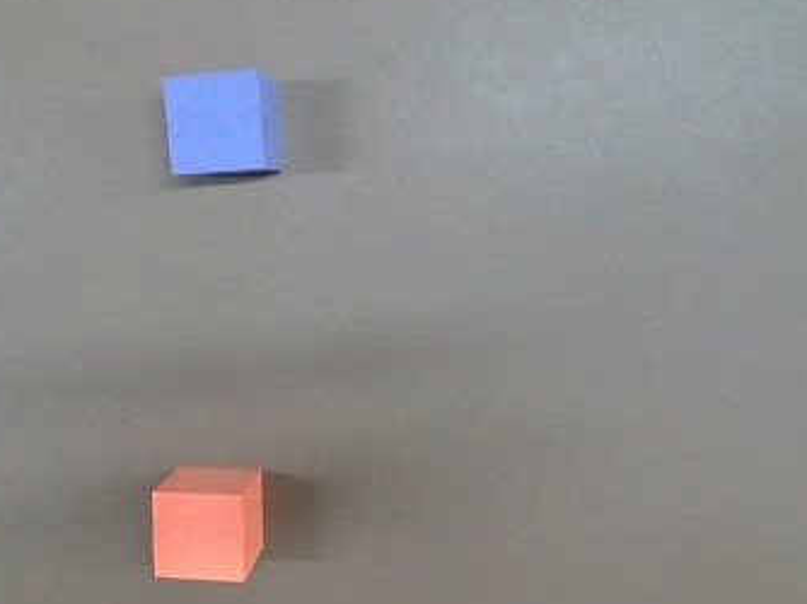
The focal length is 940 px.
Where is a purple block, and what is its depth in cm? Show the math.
Position in the image: (218, 122)
Edges: (165, 129), (280, 120)
Size in the image = sqrt((280 - 165)^2 + (129 - 120)^2) = 115 px
Real size ≈ 7.4 cm
Depth = focal length * real size / size in the image = 940 * 7.4 / 115 = 60.5 cm
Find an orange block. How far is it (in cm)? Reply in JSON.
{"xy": [208, 523], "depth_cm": 61.9}
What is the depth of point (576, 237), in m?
0.620
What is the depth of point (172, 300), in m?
0.659
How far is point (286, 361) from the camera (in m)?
0.656
